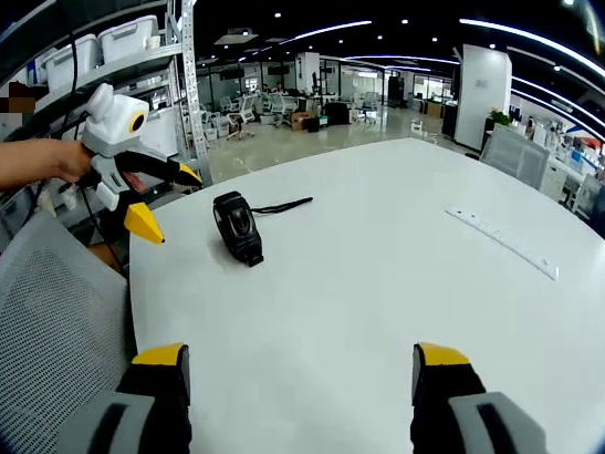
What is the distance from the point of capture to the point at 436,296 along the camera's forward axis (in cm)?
26.1

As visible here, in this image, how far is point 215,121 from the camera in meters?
3.904

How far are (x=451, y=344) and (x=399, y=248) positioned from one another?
0.174 metres

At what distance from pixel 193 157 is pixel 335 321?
1026 millimetres

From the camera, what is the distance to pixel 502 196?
503mm

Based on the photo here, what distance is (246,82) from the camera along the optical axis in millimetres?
5077

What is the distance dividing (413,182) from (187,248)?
54.1cm

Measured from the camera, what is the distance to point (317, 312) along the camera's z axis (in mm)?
257

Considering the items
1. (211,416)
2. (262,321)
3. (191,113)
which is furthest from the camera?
(191,113)

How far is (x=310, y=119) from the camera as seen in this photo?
14.214ft

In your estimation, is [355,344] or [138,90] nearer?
[355,344]

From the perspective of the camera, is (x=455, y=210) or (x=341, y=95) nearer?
(x=455, y=210)

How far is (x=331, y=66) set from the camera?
202.34 inches

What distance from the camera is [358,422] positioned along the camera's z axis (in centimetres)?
14.9

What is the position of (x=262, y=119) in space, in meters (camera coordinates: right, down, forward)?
(-0.868, -2.374, 4.715)

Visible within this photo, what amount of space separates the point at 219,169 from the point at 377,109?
176.78 inches

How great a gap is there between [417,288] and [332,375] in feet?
0.528

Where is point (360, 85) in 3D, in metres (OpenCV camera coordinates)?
(1.517, -3.768, 5.296)

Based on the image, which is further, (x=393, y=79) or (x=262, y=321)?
(x=393, y=79)

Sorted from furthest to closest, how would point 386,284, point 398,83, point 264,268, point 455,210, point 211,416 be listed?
point 398,83 > point 455,210 > point 264,268 > point 386,284 > point 211,416

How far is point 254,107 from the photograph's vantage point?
4.819m

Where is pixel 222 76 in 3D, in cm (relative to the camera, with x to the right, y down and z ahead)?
(-199.0, -380.2, 479.0)

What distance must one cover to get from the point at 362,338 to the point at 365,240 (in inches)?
6.77
